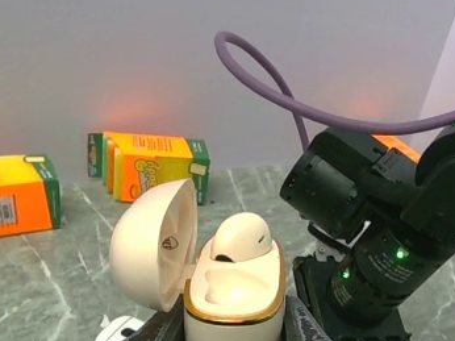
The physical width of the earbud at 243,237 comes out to 1.5 cm.
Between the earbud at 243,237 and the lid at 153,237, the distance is 3.0 cm.
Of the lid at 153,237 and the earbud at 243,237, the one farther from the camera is the earbud.
